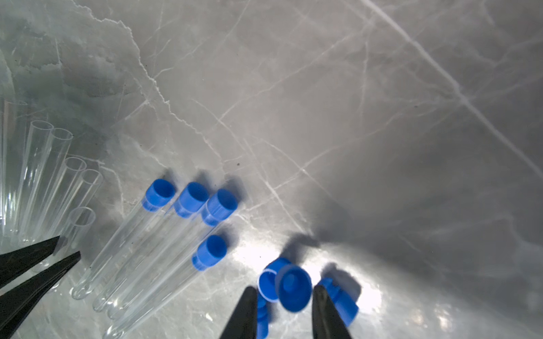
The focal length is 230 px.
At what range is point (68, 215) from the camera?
228 mm

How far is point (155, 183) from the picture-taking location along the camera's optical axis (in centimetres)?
15.7

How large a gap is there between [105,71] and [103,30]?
29 millimetres

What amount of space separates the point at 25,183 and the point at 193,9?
272 millimetres

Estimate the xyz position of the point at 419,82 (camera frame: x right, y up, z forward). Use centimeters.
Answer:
(6.5, 3.5, 9.8)

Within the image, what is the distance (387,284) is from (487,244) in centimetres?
4.4

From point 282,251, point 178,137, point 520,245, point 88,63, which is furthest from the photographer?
point 88,63

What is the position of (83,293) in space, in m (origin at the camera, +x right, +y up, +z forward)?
(-0.184, -0.113, 0.230)

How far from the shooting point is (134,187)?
184mm

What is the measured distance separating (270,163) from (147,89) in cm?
10.9

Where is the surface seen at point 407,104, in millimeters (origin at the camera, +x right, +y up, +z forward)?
(61, 27, 100)

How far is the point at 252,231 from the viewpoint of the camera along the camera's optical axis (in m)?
0.140

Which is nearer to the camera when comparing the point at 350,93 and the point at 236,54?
the point at 350,93

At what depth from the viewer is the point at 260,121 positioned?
0.432 ft

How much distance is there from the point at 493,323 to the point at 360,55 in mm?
123

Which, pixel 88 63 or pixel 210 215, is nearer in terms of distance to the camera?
pixel 210 215

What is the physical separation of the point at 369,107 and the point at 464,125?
0.038 meters

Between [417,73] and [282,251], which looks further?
[282,251]

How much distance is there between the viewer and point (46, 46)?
0.219 m

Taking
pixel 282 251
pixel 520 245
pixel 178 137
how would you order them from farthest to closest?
pixel 178 137, pixel 282 251, pixel 520 245

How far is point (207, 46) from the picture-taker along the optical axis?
14.3cm

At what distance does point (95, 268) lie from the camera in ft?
0.712

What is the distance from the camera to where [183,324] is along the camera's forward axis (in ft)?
0.569
